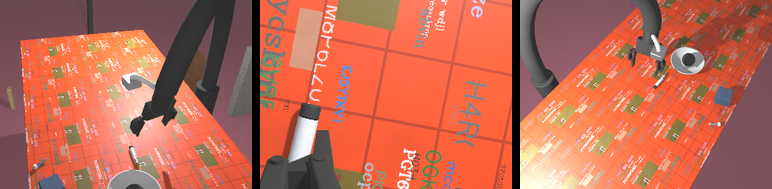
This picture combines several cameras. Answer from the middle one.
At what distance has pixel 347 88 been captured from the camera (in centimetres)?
22.9

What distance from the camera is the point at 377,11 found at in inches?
9.17

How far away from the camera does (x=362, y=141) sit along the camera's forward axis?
0.231 meters

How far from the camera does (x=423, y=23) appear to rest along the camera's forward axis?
9.48 inches
